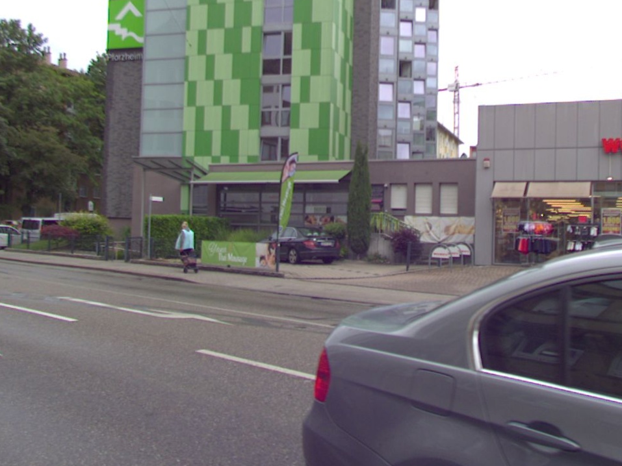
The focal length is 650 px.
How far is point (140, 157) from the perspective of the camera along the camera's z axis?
35554 mm

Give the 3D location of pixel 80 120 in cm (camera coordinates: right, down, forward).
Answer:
(-2267, -1092, 6591)

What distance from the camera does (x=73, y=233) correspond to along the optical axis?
3457cm

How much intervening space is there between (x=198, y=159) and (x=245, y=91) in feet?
13.9

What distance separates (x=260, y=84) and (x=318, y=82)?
317cm

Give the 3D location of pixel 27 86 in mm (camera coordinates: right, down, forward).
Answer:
(-25594, -12990, 60670)

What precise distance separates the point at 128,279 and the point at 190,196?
14.3 metres

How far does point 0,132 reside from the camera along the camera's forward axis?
53.3 m

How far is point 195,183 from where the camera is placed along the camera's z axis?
29.7 m

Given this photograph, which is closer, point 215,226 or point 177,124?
point 215,226

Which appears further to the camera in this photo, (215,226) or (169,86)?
(169,86)

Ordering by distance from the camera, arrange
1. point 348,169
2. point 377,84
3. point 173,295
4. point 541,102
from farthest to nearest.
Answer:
point 377,84 > point 348,169 > point 541,102 > point 173,295

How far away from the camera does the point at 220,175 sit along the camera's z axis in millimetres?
30582

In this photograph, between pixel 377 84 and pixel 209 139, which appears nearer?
pixel 209 139

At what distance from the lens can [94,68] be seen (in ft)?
246

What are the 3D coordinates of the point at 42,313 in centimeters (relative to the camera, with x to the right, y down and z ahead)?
(-408, 119, 1034)

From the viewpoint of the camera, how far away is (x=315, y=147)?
3198cm

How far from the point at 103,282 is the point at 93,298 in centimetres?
535

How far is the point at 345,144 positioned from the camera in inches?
1353

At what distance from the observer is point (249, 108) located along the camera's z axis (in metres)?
33.2

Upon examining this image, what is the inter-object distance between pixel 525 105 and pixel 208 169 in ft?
51.1

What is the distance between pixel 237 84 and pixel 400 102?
12839 millimetres

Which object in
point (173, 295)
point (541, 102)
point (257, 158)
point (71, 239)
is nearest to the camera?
point (173, 295)
